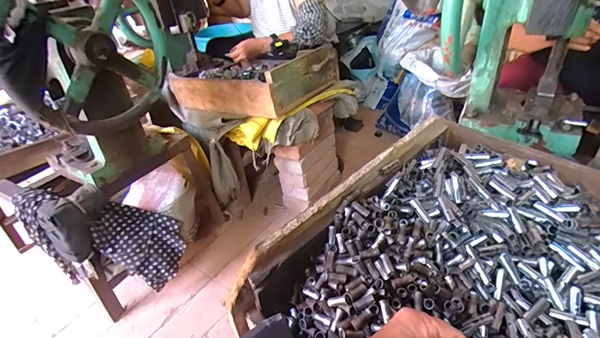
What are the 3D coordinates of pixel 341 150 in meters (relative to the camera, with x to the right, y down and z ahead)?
(0.205, -0.091, 1.660)

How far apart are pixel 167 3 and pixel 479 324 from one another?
136.5 centimetres

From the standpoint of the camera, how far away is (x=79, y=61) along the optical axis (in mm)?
660

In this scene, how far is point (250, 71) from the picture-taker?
0.984 meters

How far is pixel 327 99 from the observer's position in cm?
111.0

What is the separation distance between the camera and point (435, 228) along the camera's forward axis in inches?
17.63

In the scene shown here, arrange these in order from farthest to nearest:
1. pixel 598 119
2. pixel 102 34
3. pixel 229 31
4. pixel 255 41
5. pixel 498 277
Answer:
pixel 229 31, pixel 255 41, pixel 598 119, pixel 102 34, pixel 498 277

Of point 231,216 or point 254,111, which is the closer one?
point 254,111

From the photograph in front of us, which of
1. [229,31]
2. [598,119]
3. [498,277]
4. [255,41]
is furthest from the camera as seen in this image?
[229,31]

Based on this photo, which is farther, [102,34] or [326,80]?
[326,80]

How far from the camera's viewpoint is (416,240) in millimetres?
425

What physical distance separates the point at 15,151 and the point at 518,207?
3.682ft

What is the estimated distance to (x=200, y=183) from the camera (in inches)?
44.93

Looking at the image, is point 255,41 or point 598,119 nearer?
point 598,119

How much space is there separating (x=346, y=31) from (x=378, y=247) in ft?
6.275

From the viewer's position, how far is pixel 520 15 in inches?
25.22

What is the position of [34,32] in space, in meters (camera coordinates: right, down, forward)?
(-0.448, -0.230, 0.565)

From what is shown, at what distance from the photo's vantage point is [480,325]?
0.386 meters

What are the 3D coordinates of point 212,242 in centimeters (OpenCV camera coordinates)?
(-30.1, 25.2, 115.0)

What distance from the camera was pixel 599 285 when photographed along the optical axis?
405 millimetres

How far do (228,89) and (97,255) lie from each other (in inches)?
22.06

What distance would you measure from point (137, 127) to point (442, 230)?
71.5cm

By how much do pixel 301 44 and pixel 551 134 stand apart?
2.861ft
